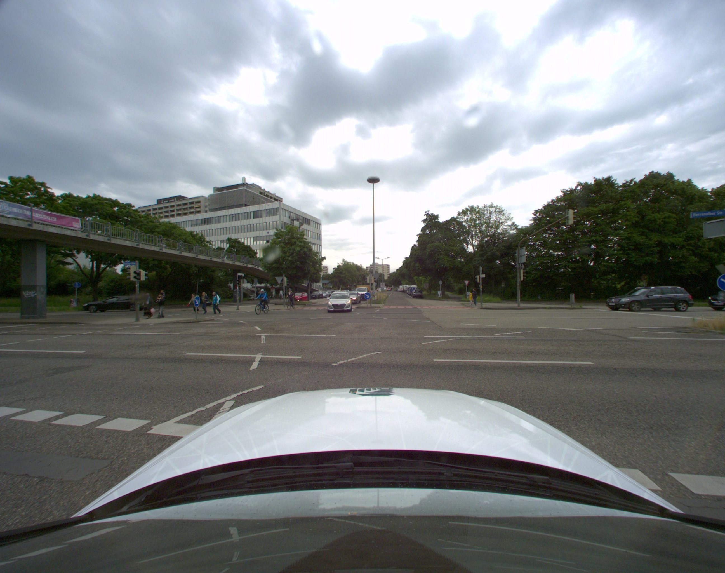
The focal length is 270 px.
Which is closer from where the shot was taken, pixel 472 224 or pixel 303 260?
pixel 303 260

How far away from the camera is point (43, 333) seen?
1007cm

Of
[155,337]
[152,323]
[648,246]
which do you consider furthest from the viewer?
[648,246]

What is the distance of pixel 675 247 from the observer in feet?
104

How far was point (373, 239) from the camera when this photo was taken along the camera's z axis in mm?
31107

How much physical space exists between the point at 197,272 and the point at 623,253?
5076 cm

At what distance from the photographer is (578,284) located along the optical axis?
32.8m

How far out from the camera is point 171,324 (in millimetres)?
12534

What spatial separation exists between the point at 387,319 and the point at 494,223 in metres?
34.6

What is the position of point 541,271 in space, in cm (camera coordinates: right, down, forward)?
(2021, -151, 3155)

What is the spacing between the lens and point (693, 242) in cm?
2669

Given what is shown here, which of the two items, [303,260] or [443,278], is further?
[443,278]

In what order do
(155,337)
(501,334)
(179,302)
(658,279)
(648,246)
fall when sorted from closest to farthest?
1. (501,334)
2. (155,337)
3. (648,246)
4. (658,279)
5. (179,302)

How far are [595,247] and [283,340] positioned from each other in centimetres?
3610

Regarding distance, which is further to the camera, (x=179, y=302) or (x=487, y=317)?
(x=179, y=302)

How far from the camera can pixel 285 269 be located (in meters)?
29.5

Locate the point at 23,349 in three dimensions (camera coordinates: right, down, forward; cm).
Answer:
(-893, 165, 705)

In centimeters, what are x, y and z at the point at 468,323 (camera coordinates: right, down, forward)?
(416, 158, 1126)

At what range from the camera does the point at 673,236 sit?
26714mm

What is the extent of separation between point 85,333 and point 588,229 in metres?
41.3

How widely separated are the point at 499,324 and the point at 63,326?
64.8 feet

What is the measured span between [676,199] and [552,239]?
11.5m

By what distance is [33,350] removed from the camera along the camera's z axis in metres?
6.90
